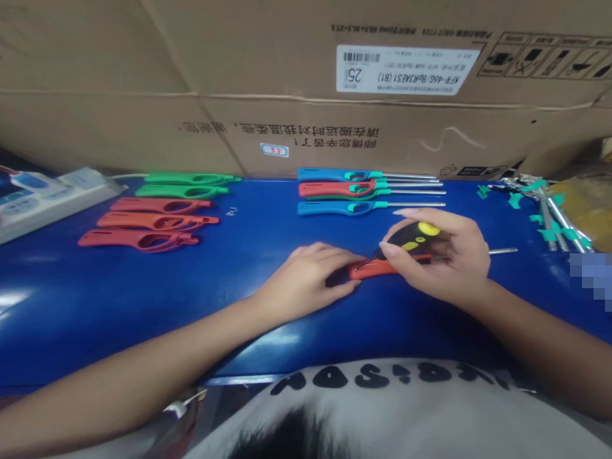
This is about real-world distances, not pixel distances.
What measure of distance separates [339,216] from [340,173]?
0.346ft

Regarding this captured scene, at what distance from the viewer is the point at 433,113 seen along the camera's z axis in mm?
244

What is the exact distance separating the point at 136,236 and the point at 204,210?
0.329 feet

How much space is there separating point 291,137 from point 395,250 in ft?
0.921

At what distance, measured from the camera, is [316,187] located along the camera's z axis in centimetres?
34.8

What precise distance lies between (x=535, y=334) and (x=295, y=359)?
252 mm

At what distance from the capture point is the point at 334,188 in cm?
34.7

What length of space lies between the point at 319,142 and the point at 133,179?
0.354 meters

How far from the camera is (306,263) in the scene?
237 mm

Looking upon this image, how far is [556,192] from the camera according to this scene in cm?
30.4

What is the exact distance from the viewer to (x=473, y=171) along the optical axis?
0.345 meters

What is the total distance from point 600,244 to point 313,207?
48.8cm

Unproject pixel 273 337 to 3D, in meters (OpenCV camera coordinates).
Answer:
(-0.036, 0.171, 0.256)

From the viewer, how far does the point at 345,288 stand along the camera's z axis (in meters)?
0.251

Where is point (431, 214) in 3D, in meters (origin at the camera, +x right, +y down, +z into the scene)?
(0.086, -0.014, 0.128)

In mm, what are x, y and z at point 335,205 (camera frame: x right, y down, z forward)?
(53, -55, 348)

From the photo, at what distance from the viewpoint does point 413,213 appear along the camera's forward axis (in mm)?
133

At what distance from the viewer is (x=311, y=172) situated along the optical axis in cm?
37.0
